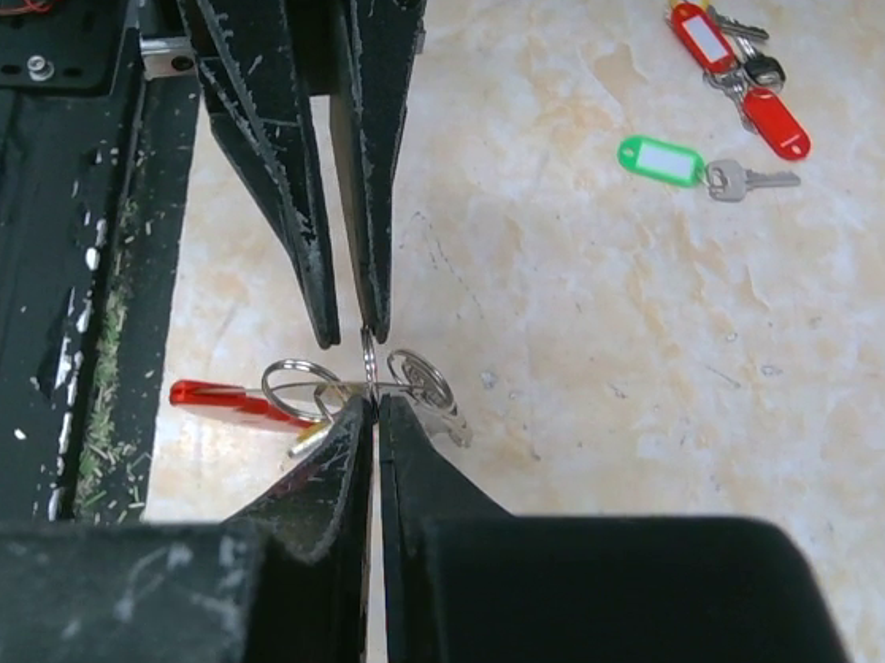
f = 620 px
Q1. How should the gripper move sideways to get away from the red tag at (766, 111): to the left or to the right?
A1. left

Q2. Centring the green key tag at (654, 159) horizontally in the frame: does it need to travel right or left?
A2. left

